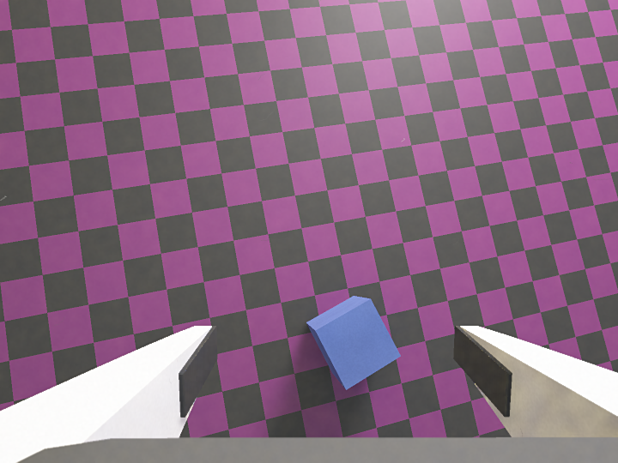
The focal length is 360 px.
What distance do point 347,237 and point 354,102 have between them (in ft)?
0.240

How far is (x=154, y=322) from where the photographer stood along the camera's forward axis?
0.541 feet

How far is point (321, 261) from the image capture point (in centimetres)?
18.0

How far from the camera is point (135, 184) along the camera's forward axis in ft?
0.562

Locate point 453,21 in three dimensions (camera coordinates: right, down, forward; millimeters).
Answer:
(84, -122, 209)

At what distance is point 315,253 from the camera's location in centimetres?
18.0

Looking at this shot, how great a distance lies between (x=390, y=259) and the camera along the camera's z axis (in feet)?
0.607

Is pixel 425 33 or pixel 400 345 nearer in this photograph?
pixel 400 345

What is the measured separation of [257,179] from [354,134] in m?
0.057

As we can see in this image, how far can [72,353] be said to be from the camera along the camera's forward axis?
15.8cm

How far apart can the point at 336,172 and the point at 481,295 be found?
10.0 cm

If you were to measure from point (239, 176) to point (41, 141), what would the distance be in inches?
3.60

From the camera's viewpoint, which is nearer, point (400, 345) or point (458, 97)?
point (400, 345)

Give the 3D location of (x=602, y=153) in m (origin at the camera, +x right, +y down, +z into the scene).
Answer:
(0.173, -0.046, 0.213)

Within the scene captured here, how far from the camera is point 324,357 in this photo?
0.174m

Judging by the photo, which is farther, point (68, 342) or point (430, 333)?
point (430, 333)

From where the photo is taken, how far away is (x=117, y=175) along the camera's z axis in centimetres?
17.1

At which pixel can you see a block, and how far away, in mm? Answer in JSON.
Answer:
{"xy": [353, 340], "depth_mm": 150}
